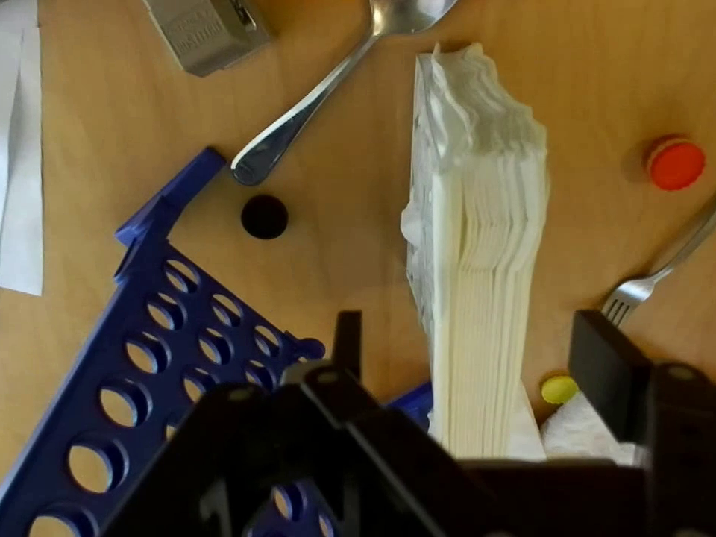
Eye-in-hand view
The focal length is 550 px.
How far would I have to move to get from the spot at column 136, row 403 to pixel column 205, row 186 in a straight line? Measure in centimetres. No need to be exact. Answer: 16
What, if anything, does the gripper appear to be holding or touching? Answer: The gripper's jaws appear to be positioned around a stack of thin, cream-coloured sheets, although it is not clear whether they are touching it.
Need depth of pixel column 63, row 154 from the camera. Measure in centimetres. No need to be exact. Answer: 34
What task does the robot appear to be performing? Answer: Handling objects on a tabletop
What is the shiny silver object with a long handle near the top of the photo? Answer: A metal spoon
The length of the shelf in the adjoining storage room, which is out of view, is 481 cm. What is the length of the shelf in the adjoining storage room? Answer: 481 cm
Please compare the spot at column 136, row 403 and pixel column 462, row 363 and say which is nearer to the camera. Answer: pixel column 462, row 363
